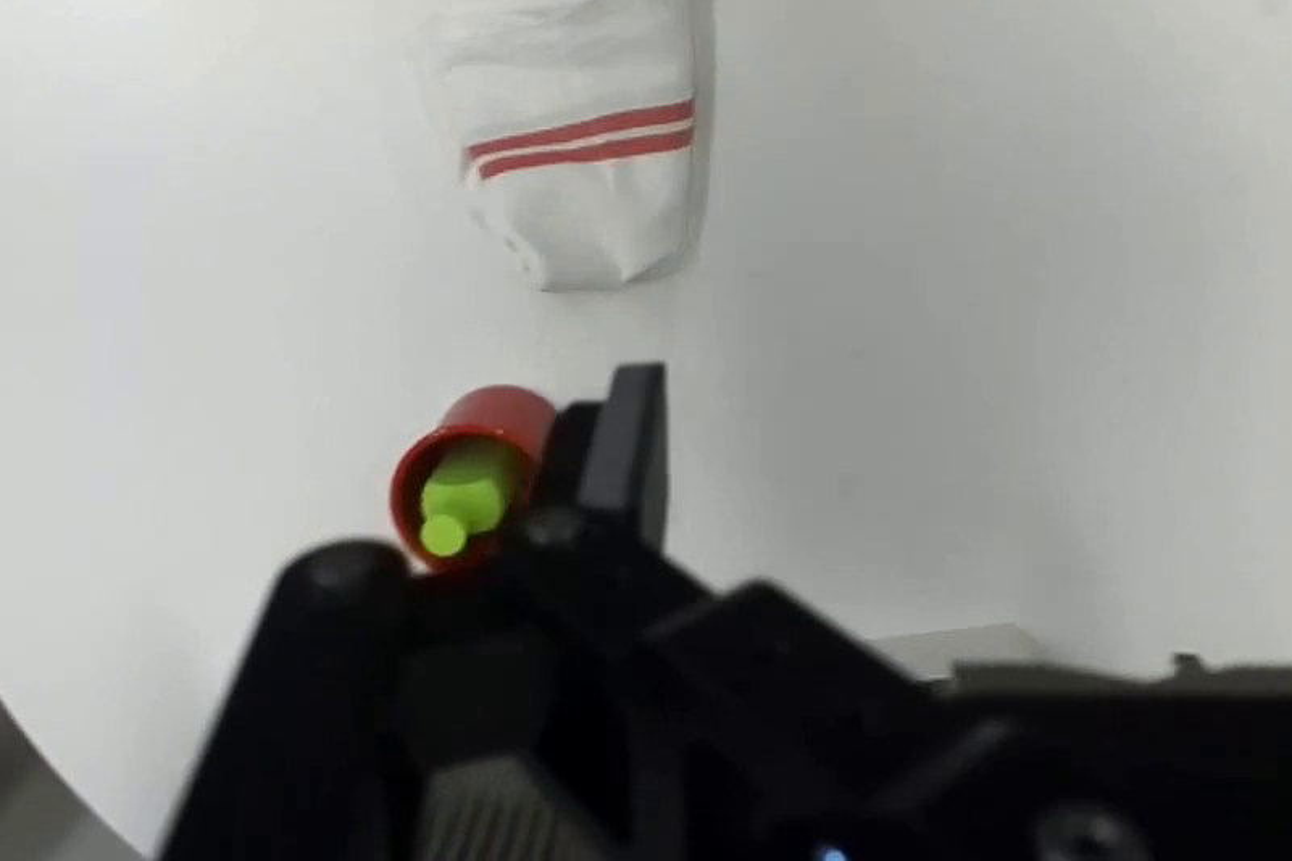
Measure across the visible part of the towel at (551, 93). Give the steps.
Actual span: about 15.0 cm
Endpoints: (431, 99), (701, 87)
Span in pixels = sqrt((701 - 431)^2 + (99 - 87)^2) = 270 px
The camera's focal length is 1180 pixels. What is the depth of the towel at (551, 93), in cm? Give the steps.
Depth = focal length * actual span / span in pixels = 1180 * 15.0 / 270 = 65.6 cm
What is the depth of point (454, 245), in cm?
66.6
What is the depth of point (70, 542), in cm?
72.3
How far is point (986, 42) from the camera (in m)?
0.628
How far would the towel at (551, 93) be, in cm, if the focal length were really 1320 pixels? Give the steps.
Depth = focal length * actual span / span in pixels = 1320 * 15.0 / 270 = 73.3 cm
